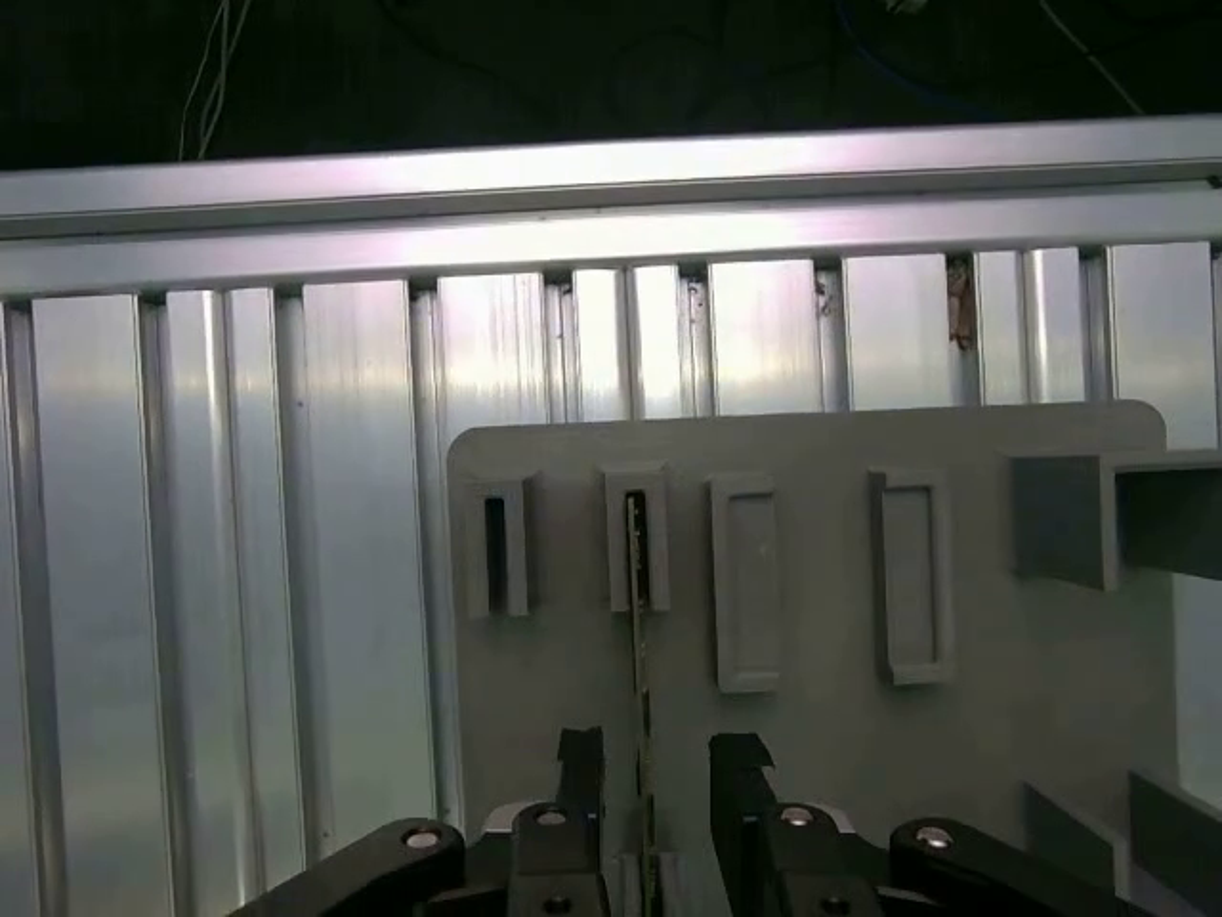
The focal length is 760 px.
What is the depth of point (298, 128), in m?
1.04
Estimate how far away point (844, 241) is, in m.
0.22
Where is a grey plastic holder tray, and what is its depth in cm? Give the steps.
Location: (1045, 677)
Edge pixels: (458, 678), (1170, 645)
Span in pixels = sqrt((1170 - 458)**2 + (678 - 645)**2) = 713 px
True span ~ 20.6 cm
Depth = focal length * true span / span in pixels = 760 * 20.6 / 713 = 22.0 cm
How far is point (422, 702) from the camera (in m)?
0.22
